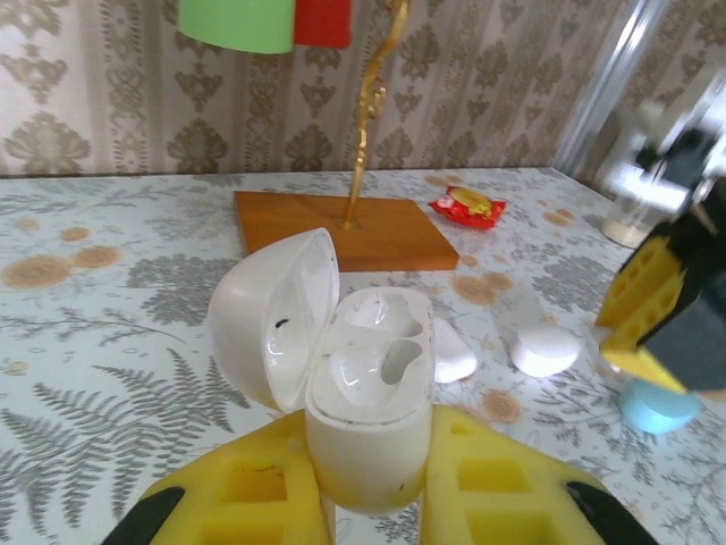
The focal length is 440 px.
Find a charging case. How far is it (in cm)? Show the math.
Location: (352, 362)
Edges: (255, 253), (427, 454)
Span in pixels = √((427 - 255)² + (454 - 253)²) = 265 px
Real span ≈ 4.4 cm
Depth = focal length × real span / span in pixels = 440 × 4.4 / 265 = 7.3 cm
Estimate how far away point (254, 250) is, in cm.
37.8
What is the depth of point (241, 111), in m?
0.507
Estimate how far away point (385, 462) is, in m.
0.064
